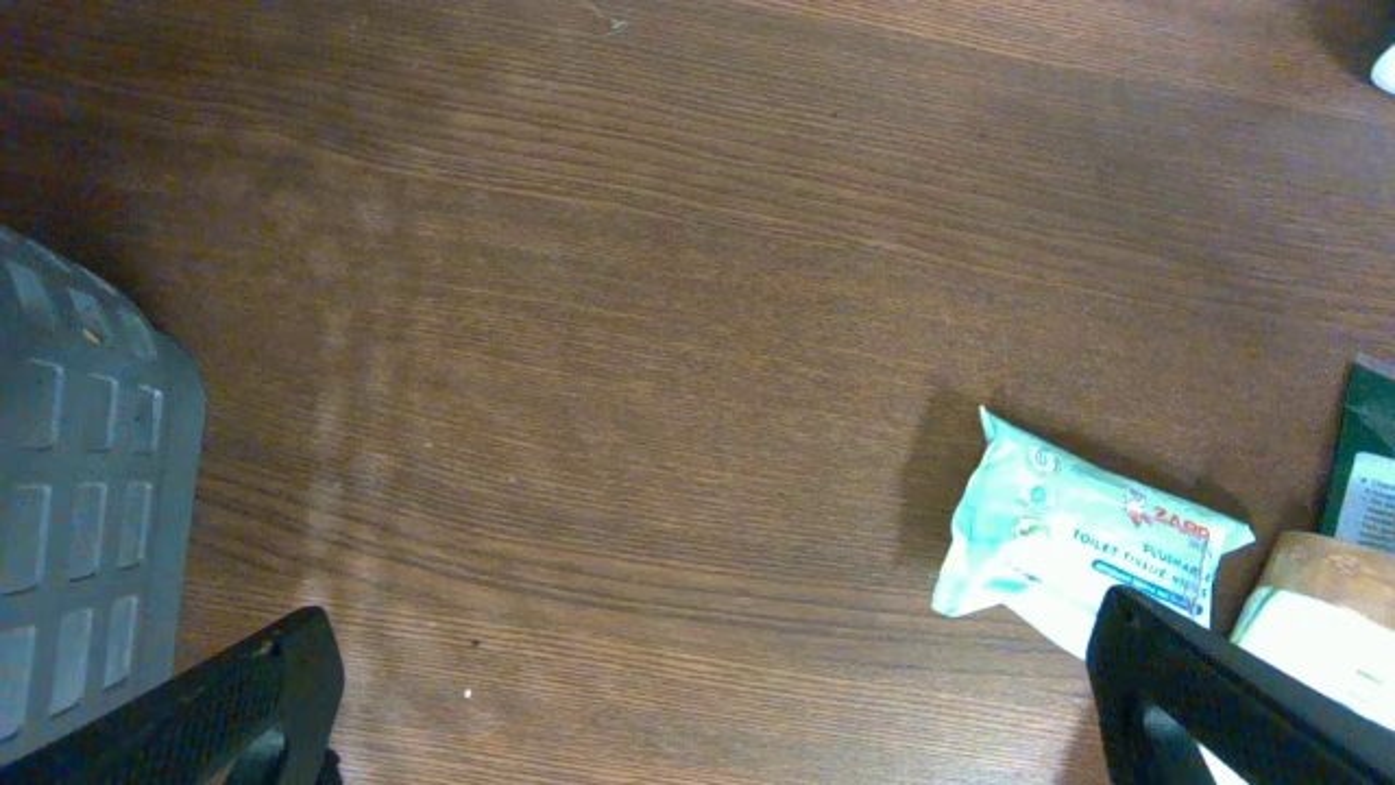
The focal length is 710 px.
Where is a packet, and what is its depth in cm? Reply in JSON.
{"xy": [1069, 530], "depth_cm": 26.5}
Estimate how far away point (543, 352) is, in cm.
29.6
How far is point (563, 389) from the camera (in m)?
0.295
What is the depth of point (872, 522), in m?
0.295
